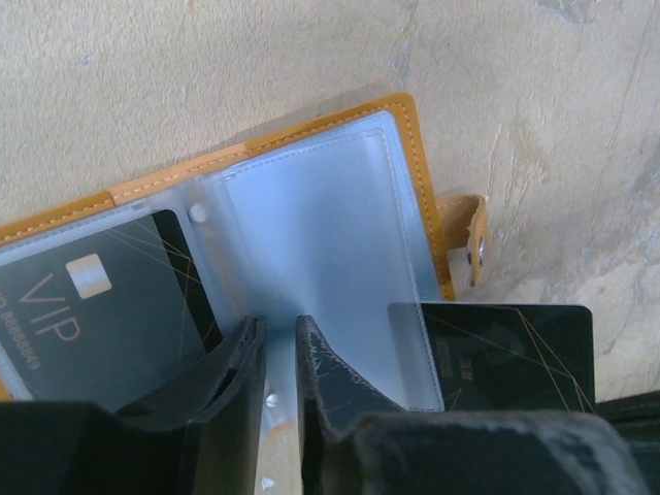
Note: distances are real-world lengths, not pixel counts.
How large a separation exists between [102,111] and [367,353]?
4.40 inches

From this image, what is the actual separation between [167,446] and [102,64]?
0.115 m

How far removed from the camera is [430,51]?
0.161 metres

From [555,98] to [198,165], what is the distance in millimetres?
150

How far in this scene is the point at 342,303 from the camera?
0.149 meters

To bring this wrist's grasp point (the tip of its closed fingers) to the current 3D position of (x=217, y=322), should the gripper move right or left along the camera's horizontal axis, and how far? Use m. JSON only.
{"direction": "left", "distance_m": 0.020}

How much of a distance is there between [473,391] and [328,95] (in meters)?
0.105

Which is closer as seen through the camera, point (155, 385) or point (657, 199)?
point (155, 385)

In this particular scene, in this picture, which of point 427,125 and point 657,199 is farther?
point 657,199

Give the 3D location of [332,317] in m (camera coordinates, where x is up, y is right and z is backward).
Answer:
(-0.023, 0.001, -0.149)

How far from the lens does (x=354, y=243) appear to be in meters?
0.148

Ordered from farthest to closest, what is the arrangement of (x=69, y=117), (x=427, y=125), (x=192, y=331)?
(x=427, y=125) → (x=192, y=331) → (x=69, y=117)

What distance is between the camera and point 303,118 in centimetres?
14.6

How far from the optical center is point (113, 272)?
12.8cm

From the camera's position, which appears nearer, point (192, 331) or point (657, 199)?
point (192, 331)

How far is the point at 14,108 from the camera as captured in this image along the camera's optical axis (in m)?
0.112

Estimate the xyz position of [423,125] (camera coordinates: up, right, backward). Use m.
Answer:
(0.045, 0.034, -0.166)

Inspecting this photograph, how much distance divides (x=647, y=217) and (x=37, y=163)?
0.878 feet

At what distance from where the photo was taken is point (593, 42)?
0.193m

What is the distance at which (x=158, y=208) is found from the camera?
13.1 cm

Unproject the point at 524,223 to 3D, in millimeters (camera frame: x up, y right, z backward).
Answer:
(10, 84, -198)

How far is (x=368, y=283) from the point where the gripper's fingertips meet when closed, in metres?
0.033

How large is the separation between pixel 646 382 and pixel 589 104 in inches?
6.69

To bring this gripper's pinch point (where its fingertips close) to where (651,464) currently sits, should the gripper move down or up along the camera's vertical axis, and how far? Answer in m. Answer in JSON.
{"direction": "down", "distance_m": 0.028}

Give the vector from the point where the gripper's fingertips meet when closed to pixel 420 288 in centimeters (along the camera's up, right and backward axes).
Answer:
(1.1, 5.1, -2.5)

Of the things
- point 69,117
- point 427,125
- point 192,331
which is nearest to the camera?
point 69,117

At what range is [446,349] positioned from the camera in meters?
0.135
